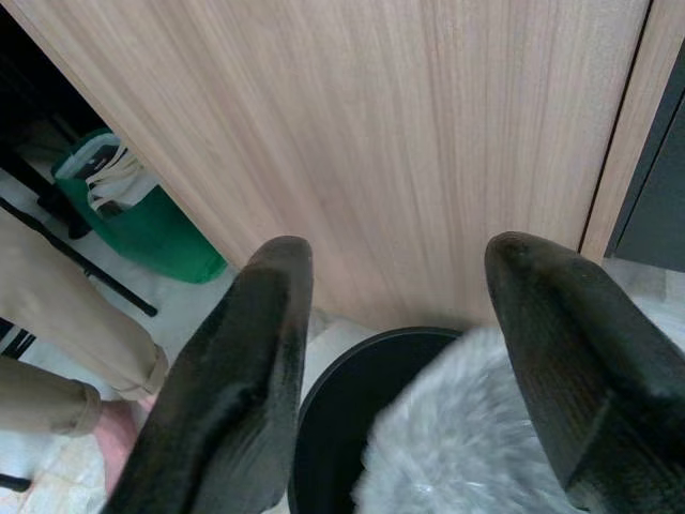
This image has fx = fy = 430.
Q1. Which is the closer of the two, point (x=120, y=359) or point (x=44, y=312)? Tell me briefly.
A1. For point (x=120, y=359) versus point (x=44, y=312), closer to the camera is point (x=44, y=312).

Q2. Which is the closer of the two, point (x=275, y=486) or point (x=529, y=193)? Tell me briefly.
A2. For point (x=275, y=486) versus point (x=529, y=193), closer to the camera is point (x=275, y=486).

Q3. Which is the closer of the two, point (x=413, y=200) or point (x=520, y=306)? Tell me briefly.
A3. For point (x=413, y=200) versus point (x=520, y=306), closer to the camera is point (x=520, y=306).

